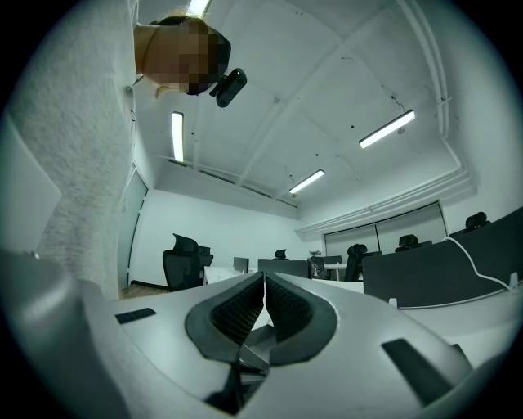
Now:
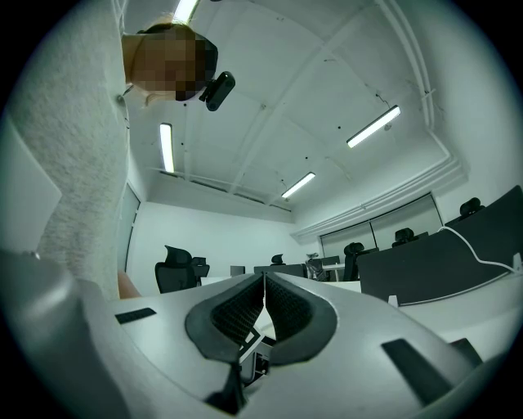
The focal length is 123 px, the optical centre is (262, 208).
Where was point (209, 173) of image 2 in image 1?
[218, 164]
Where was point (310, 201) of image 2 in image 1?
[316, 199]
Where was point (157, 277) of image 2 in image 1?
[164, 264]
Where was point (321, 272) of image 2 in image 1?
[322, 270]
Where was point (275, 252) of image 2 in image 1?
[279, 247]
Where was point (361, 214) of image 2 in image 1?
[367, 215]
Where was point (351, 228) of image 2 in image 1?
[356, 229]
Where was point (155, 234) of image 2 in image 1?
[162, 222]
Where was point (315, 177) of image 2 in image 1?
[324, 175]
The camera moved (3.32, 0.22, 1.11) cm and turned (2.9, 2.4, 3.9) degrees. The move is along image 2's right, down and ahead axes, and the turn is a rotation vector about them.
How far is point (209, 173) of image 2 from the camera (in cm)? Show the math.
In image 1: (218, 164)
Lens distortion: small
Without the rotation = (218, 164) rotated by (-2.9, -2.4, -3.9) degrees = (210, 173)
Parallax in x = 210 - 209 = 1 px, too small to triangulate
Estimated depth ≈ 337.9 cm
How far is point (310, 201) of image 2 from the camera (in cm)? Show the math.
In image 1: (316, 199)
Lens distortion: small
Without the rotation = (316, 199) rotated by (-2.9, -2.4, -3.9) degrees = (309, 202)
Parallax in x = 309 - 310 = -1 px, too small to triangulate
Estimated depth ≈ 427.0 cm
